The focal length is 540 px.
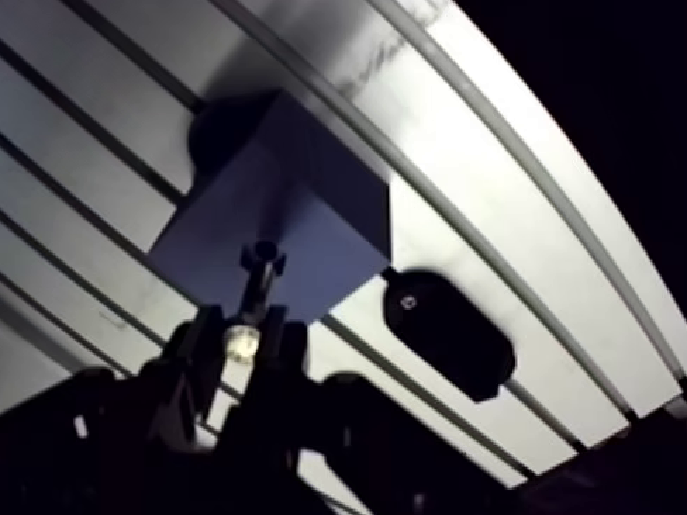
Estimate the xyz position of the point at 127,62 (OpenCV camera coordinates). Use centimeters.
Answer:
(-10.8, -9.9, 24.4)

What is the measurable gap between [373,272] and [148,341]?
202mm

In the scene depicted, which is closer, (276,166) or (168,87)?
(276,166)

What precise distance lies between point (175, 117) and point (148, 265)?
100mm

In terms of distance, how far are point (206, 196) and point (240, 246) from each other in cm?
2.6

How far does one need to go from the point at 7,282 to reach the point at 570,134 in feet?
1.233

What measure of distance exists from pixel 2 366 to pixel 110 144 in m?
0.226

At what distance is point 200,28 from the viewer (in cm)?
23.4

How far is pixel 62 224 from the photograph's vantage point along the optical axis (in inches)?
11.81

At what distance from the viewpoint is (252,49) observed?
0.239m

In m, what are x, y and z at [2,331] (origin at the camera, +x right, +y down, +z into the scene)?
(-0.253, 0.053, 0.340)

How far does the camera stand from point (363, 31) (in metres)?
0.232

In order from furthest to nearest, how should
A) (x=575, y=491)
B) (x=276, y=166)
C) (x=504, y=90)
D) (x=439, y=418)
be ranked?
1. (x=575, y=491)
2. (x=439, y=418)
3. (x=504, y=90)
4. (x=276, y=166)

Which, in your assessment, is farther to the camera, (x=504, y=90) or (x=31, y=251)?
(x=31, y=251)

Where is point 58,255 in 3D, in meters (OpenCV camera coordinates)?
(-0.183, -0.002, 0.313)

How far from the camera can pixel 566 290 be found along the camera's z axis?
0.302m

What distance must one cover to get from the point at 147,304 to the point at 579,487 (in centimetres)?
227.2

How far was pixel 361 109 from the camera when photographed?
0.830ft

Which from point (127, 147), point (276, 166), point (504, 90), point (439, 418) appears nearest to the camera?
point (276, 166)

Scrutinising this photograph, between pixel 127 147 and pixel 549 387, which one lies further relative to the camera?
pixel 549 387

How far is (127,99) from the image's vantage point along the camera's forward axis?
255mm

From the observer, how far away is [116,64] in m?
0.245

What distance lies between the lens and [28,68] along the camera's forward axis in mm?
251
